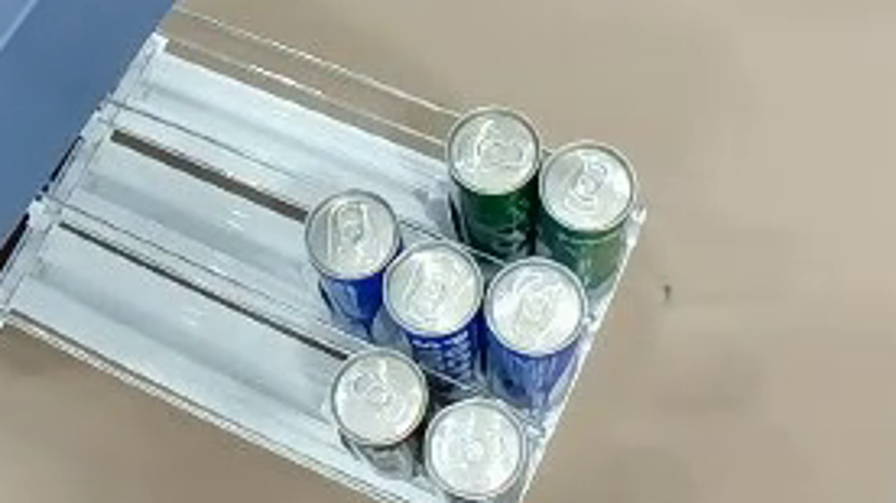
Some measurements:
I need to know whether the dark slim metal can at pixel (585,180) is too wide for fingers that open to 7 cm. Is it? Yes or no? no
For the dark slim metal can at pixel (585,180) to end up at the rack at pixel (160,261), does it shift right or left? left
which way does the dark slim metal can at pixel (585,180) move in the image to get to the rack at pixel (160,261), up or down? down
